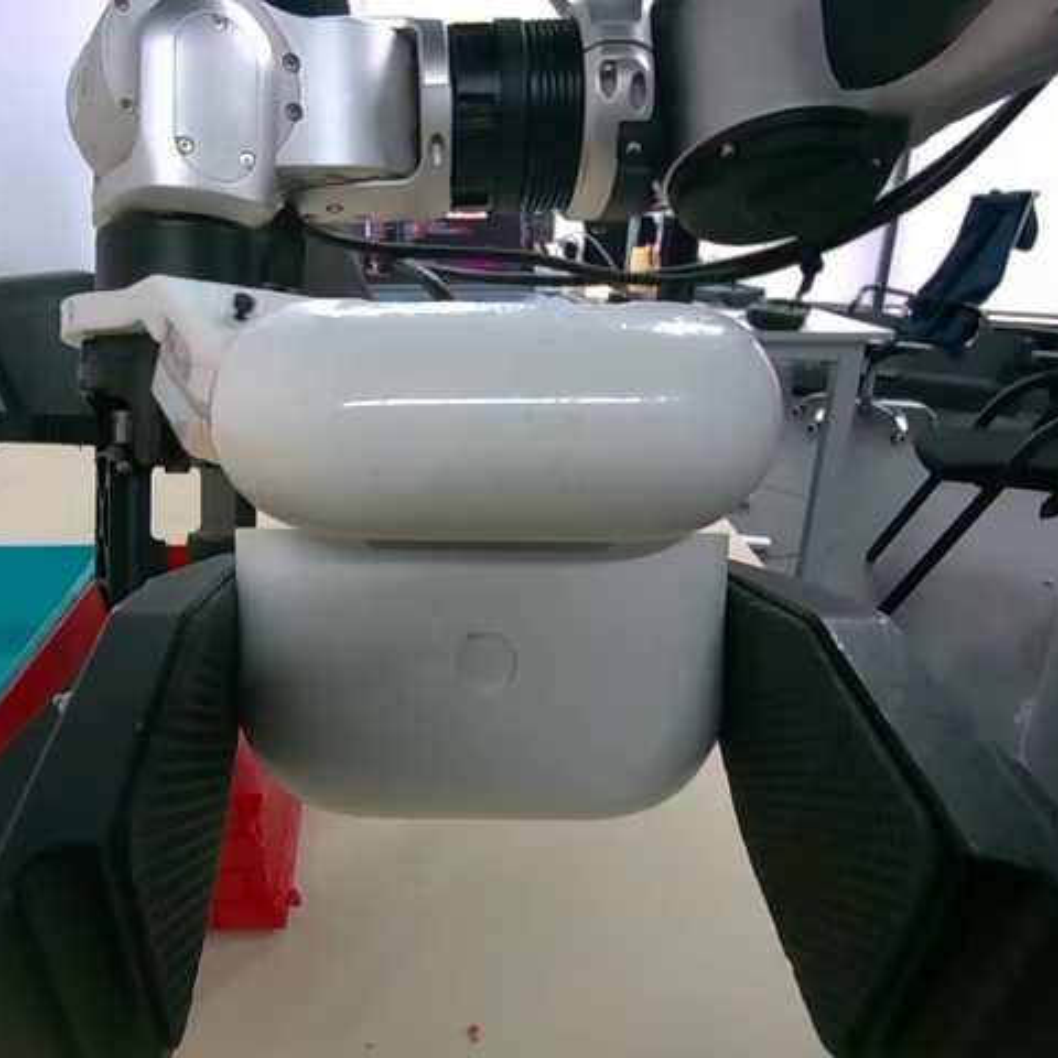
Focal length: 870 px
Query: The white case at (481, 565) length? Report lengths in centimeters.
Result: 4.9 centimeters.
Query: For a two-finger grasp, how wide is the white case at (481, 565)? Report lengths in centimeters.
Result: 2.7 centimeters.
